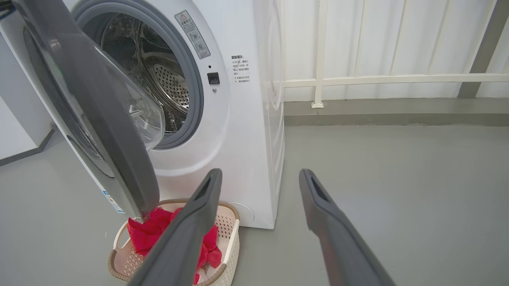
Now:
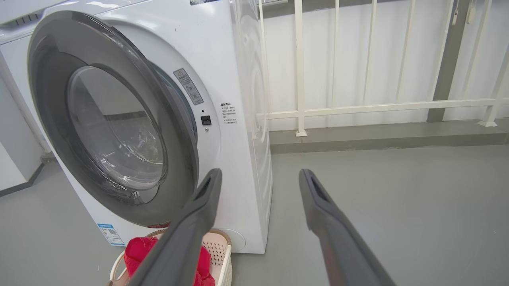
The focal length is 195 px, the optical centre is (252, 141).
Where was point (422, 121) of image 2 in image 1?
[452, 96]
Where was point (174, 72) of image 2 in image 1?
[175, 16]
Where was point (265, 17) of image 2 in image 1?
out of view
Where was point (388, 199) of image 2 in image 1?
[411, 179]
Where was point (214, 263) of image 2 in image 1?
[222, 235]
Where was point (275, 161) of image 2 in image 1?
[287, 134]
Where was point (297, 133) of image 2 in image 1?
[313, 104]
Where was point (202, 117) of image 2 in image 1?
[208, 75]
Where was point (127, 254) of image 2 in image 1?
[130, 224]
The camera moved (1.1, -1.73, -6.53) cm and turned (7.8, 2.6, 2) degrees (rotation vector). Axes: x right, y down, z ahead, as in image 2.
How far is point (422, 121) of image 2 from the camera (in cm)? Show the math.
In image 1: (452, 96)
Lens distortion: too large to triangulate
Depth: about 122.8 cm
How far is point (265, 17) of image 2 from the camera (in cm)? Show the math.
In image 1: out of view, so can't triangulate
Depth: about 108.0 cm
